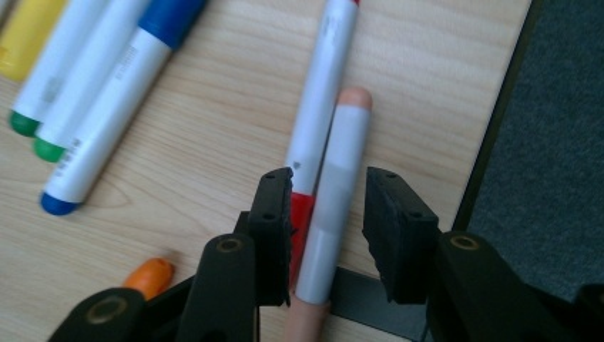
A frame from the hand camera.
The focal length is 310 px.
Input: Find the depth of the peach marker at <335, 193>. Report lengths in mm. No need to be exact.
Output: The camera is 128mm from the peach marker at <335, 193>.
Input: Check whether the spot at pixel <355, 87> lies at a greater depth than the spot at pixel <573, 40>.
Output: no
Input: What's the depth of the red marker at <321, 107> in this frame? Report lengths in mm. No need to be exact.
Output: 131mm, roughly.
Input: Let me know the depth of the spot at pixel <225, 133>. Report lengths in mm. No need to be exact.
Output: I'd estimate 142mm.
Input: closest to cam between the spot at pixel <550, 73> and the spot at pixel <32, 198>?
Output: The spot at pixel <32, 198> is the nearer one.
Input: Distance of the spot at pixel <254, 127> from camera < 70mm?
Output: no
